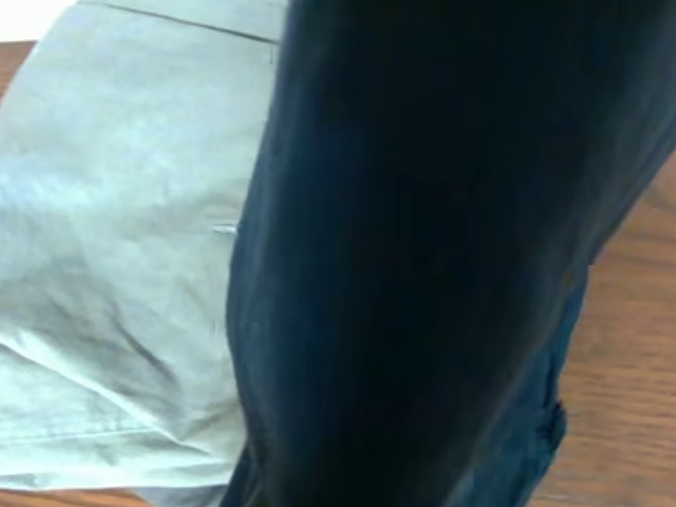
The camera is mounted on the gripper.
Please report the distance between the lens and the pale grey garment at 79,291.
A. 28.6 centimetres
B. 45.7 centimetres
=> A
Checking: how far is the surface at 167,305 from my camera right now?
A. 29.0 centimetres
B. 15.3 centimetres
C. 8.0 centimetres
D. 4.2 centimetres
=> A
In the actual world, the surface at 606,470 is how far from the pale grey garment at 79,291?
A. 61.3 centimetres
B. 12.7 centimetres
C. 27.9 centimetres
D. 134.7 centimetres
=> C
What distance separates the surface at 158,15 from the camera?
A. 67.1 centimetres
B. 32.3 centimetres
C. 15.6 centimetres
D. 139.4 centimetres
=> B
